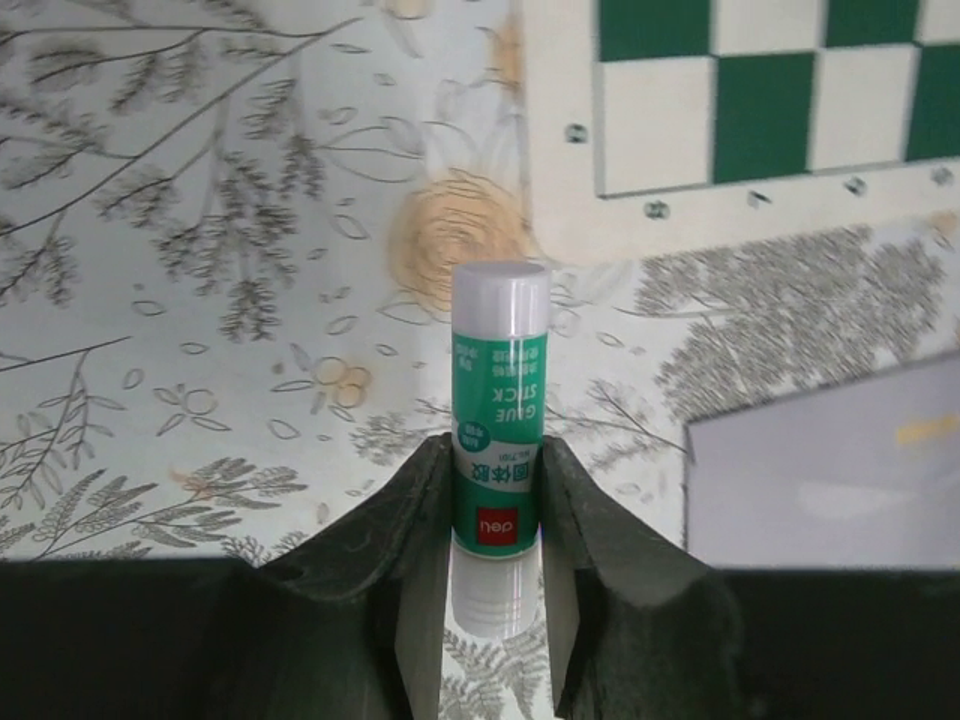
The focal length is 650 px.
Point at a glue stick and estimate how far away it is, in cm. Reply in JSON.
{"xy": [500, 288], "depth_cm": 11.9}
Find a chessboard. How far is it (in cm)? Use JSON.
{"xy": [743, 120], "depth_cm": 19.7}
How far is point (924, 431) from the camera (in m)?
0.27
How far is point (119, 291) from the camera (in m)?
0.17
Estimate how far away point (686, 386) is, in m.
0.23
